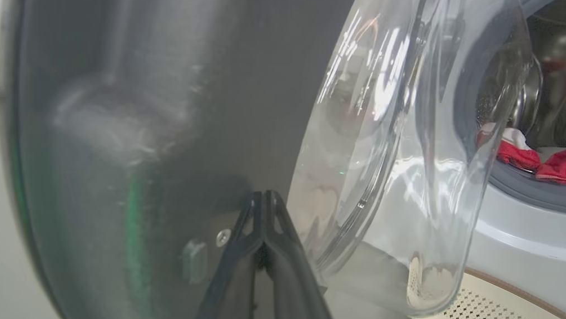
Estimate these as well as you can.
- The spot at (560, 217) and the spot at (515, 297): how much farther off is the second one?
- 6.6 cm
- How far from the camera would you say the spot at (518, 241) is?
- 45.2 cm
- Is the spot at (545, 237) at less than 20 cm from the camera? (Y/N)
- N
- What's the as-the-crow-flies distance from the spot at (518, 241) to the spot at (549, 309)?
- 12.9 cm
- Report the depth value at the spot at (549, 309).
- 45.4 cm
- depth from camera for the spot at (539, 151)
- 46.1 cm
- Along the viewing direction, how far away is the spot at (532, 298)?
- 46.6 cm
